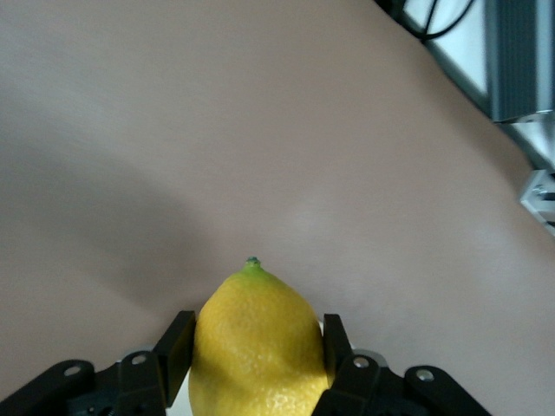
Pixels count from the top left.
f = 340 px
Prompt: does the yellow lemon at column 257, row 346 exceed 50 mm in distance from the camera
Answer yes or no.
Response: yes

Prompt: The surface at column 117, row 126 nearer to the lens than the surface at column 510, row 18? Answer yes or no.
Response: yes

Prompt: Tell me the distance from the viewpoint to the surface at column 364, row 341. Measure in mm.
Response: 305 mm

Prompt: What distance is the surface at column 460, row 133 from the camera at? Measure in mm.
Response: 316 mm

